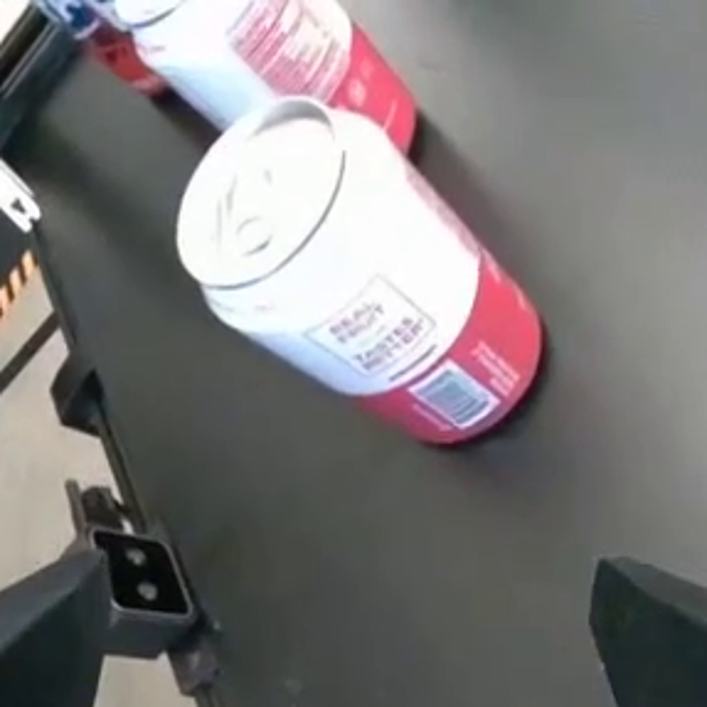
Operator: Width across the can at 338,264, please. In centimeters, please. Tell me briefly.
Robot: Around 6.0 centimetres, I'd say.
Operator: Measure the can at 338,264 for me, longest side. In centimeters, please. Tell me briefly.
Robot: 12.8 centimetres or so.
